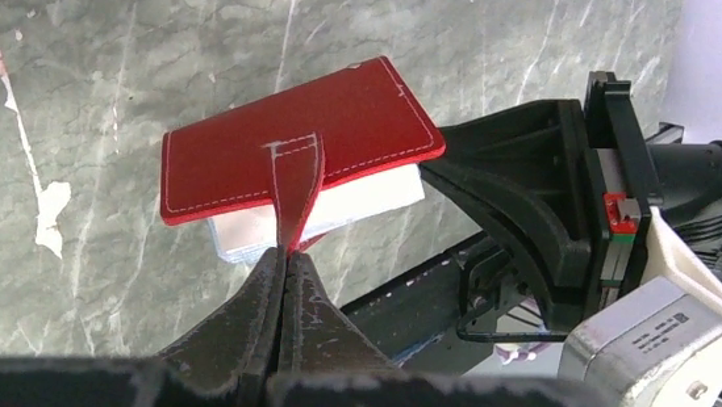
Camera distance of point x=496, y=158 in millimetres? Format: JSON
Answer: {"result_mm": 272}
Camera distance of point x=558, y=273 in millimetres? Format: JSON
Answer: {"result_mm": 217}
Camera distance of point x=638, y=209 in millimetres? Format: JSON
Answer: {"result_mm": 201}
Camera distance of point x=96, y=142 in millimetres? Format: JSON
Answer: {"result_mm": 228}
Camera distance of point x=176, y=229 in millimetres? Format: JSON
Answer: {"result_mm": 267}
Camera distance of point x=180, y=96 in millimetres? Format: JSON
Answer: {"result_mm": 247}
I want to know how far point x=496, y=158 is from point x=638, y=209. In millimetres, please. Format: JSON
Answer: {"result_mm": 81}
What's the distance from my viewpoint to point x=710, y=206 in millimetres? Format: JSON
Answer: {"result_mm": 220}
